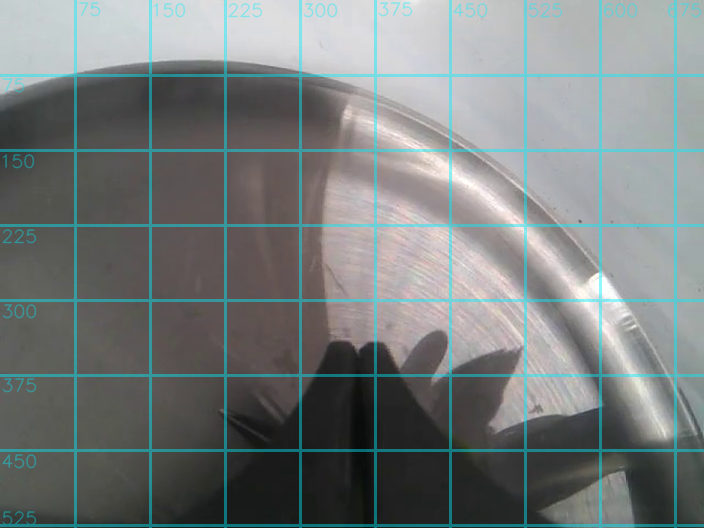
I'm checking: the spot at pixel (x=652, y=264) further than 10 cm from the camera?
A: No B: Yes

B

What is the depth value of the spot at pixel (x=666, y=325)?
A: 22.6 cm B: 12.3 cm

A

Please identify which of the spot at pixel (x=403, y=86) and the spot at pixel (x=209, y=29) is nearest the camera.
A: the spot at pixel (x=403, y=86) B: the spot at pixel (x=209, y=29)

B

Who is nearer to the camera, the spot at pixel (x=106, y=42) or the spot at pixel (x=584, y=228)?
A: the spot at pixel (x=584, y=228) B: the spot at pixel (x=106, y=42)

B

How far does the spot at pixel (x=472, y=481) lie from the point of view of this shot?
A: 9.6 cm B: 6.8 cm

B

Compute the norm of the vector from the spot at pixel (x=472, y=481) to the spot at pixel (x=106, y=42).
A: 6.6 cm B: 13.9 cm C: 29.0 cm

B

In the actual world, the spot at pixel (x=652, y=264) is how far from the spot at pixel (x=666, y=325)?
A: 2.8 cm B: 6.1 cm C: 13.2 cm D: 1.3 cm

A

